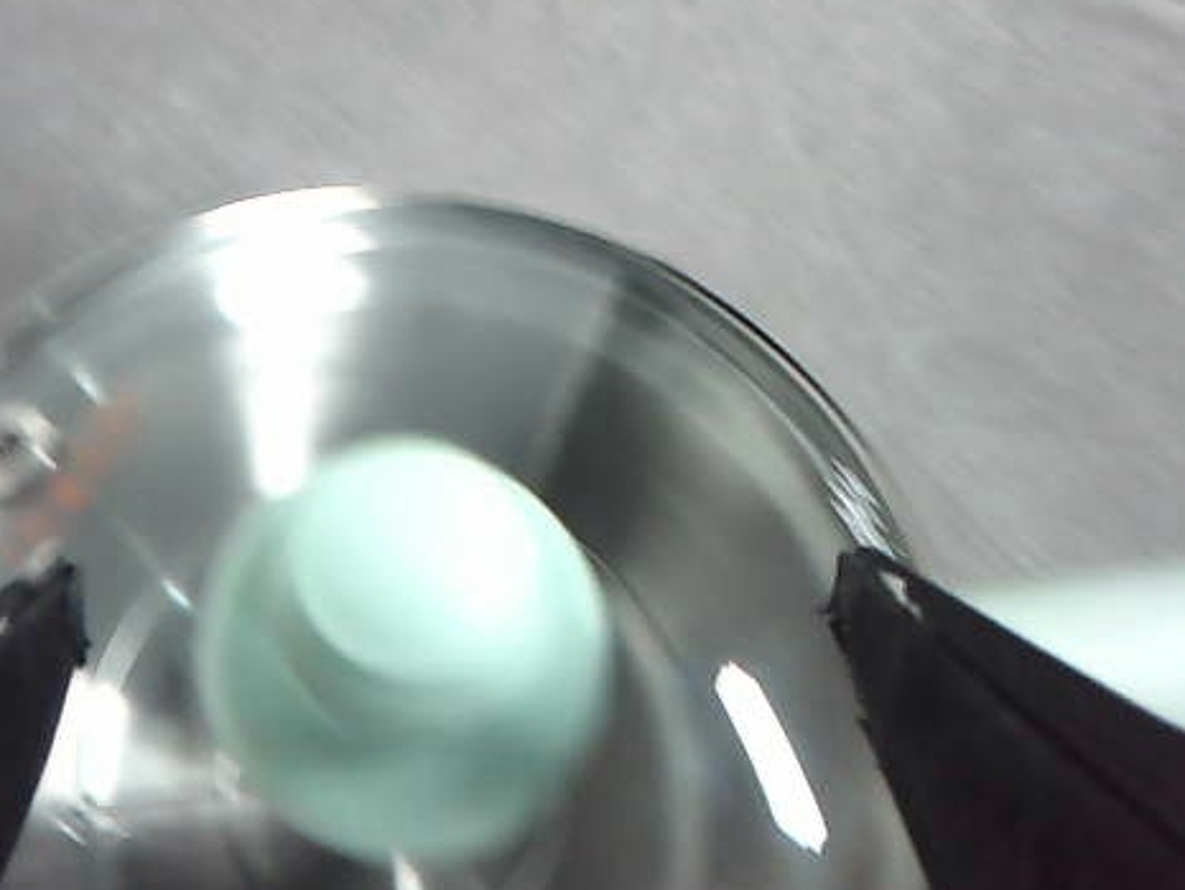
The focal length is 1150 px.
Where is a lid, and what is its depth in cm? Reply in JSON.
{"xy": [368, 564], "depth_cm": 12.2}
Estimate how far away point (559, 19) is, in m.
0.426
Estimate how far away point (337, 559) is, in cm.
12.2
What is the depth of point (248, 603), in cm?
13.1
